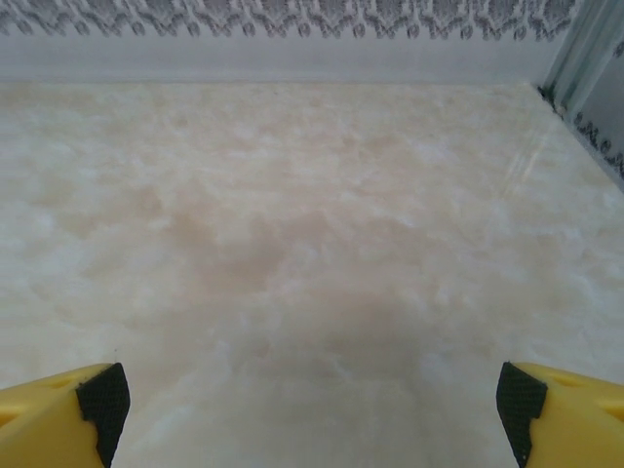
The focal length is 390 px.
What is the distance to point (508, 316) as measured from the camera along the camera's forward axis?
0.748 feet

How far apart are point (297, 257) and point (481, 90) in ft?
1.020

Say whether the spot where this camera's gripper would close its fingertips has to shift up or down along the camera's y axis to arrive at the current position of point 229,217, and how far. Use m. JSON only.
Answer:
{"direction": "up", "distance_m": 0.050}

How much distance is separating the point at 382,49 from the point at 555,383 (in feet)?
1.429

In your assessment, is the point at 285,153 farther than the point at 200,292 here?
Yes

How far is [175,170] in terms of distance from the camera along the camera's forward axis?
0.314m

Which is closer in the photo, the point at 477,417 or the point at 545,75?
the point at 477,417

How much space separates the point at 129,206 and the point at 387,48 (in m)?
0.330

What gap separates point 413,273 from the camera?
24.8cm

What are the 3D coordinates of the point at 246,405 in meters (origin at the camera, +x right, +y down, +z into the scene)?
(-0.033, 0.083, 0.191)

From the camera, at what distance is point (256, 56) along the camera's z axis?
1.422 feet

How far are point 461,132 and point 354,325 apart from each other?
23.6 cm

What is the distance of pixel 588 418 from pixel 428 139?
1.040 ft

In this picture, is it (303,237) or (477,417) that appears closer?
(477,417)

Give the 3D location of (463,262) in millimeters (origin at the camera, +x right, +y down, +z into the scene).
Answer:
(101, 16, 255)

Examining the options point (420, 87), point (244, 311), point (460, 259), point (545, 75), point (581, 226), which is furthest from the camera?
point (545, 75)

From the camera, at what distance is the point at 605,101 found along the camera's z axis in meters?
0.411

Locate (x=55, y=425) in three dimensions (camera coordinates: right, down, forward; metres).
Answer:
(-0.047, 0.034, 0.069)

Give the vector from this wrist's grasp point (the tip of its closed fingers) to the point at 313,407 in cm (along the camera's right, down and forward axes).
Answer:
(0.0, 4.9, 9.7)

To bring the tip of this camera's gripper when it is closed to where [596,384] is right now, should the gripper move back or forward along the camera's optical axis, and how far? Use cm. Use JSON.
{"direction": "back", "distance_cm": 1.8}

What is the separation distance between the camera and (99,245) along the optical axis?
258 millimetres

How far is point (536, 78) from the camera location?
1.490 ft

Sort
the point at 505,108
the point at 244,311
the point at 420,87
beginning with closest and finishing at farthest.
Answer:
the point at 244,311 → the point at 505,108 → the point at 420,87

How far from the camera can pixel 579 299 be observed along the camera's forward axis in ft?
0.777

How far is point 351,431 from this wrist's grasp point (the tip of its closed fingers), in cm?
10.8

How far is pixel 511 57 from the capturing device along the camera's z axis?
442mm

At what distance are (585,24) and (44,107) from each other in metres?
0.572
